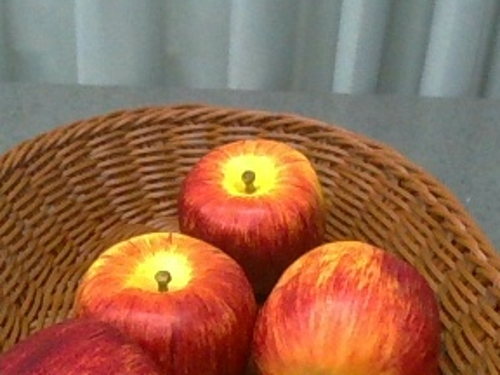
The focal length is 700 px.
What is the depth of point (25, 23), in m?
0.653
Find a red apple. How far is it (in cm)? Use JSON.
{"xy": [171, 290], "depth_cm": 25.0}
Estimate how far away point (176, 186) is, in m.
0.408
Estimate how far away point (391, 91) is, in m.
0.667
